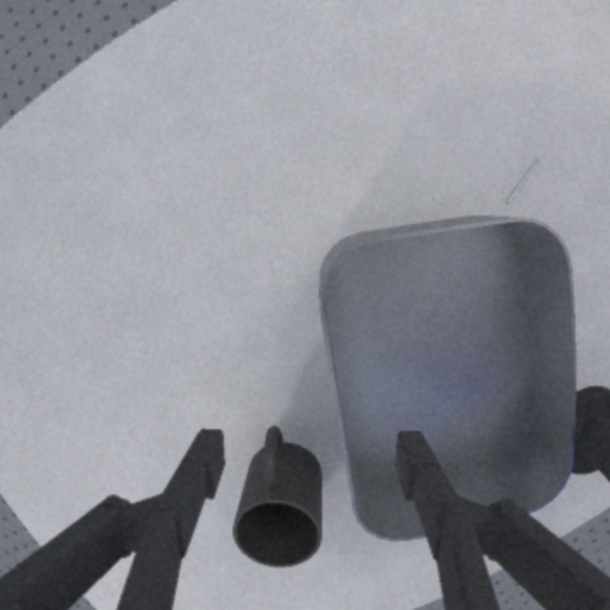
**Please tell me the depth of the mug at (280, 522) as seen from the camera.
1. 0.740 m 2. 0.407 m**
2.

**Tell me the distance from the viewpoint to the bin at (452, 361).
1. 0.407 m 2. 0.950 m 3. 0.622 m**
1.

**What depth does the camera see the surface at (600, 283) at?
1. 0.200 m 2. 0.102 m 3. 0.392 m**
3.

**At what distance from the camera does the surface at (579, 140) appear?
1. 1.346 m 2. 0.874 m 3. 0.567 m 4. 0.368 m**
4.

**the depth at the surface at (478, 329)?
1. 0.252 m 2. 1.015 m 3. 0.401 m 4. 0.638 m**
3.

